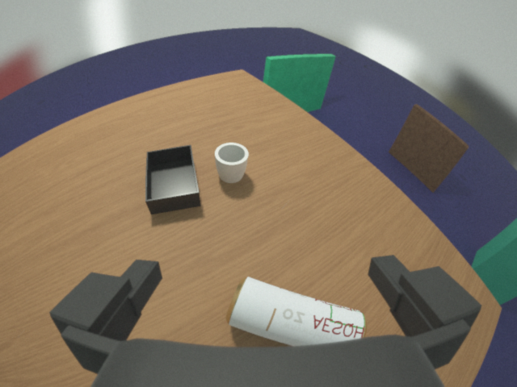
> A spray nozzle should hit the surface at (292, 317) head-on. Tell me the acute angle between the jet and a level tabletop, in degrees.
around 80°
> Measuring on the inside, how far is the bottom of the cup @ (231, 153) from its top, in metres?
around 0.040 metres
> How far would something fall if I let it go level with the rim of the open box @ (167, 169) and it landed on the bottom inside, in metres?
around 0.028 metres
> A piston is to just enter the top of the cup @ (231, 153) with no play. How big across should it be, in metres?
around 0.038 metres
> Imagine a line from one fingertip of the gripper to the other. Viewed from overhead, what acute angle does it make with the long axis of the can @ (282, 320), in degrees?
around 19°
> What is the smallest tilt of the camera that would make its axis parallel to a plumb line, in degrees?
around 40°
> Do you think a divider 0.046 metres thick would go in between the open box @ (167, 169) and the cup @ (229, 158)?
no
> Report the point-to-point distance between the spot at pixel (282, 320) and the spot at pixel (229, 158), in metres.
around 0.248 metres
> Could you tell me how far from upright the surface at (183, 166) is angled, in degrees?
around 90°
